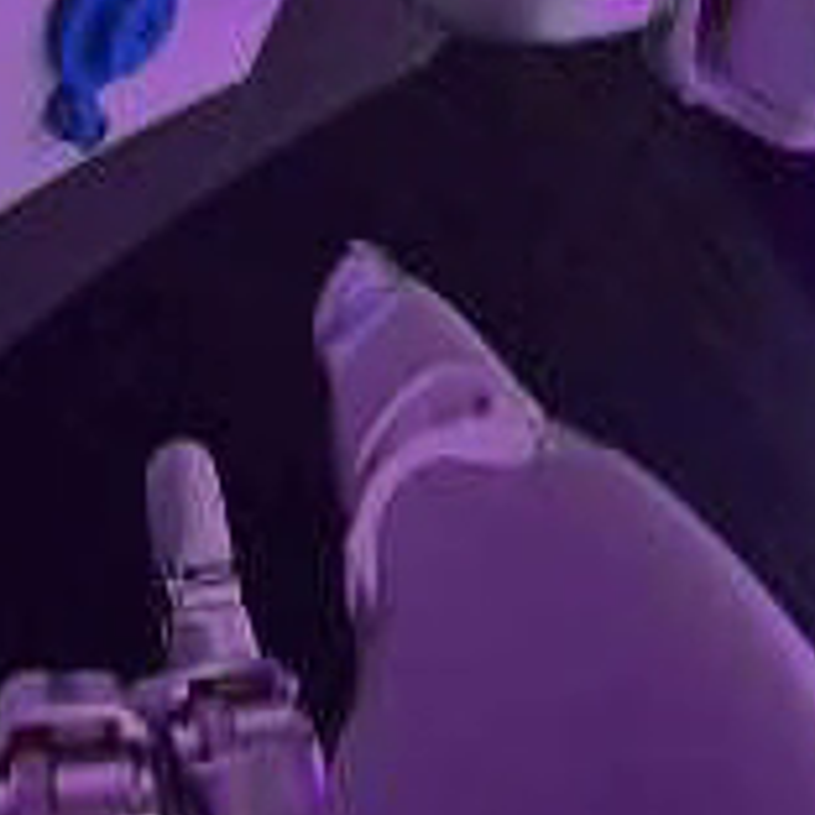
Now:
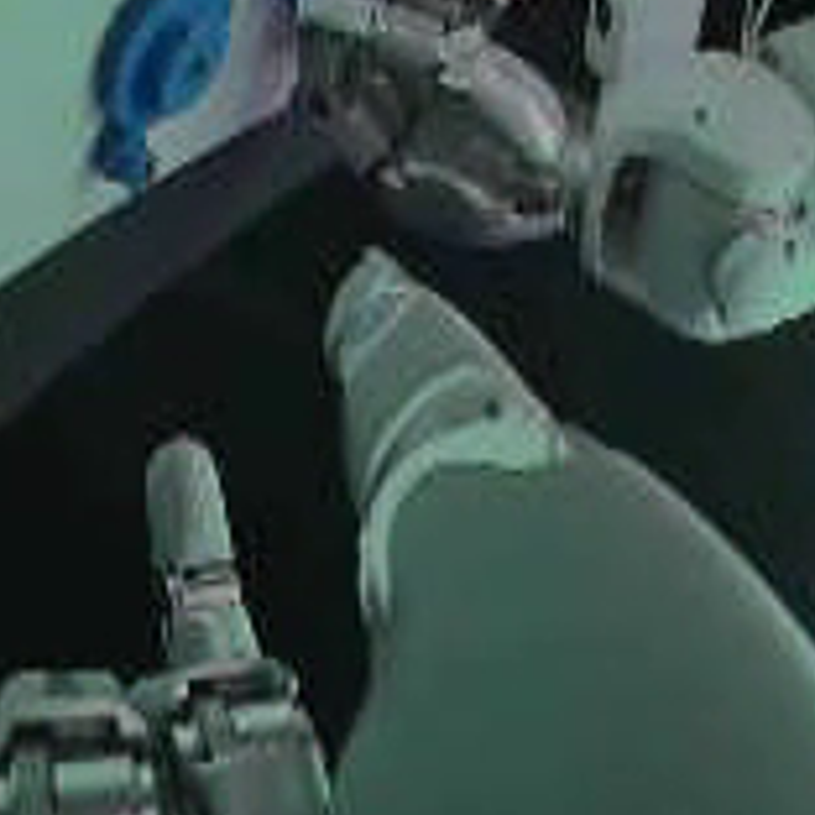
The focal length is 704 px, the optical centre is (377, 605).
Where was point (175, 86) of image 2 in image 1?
[125, 48]
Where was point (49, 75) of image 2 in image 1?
[1, 33]
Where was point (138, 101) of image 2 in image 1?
[89, 62]
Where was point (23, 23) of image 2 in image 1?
out of view
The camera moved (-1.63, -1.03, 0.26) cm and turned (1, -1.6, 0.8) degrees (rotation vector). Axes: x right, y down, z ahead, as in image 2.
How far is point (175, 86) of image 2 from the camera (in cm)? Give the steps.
Same point in image 1: (125, 48)
Lens distortion: too large to triangulate
Estimated depth: about 22.0 cm
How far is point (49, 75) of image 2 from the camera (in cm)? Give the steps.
Same point in image 1: (1, 33)
Lens distortion: too large to triangulate
Estimated depth: about 18.6 cm
